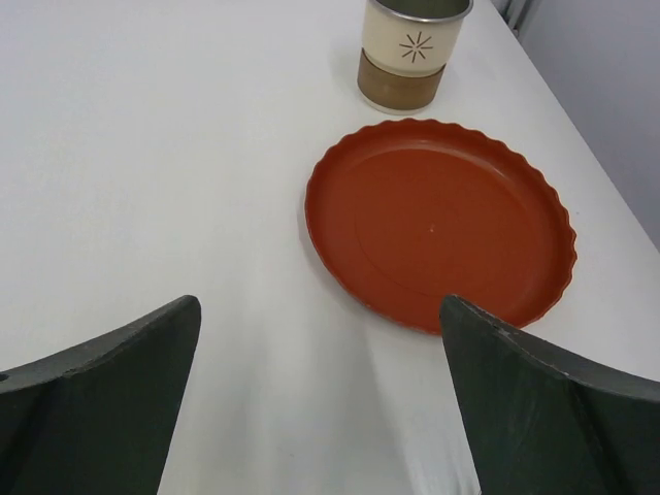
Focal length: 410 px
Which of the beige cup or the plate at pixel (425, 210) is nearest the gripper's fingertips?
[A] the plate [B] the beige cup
[A]

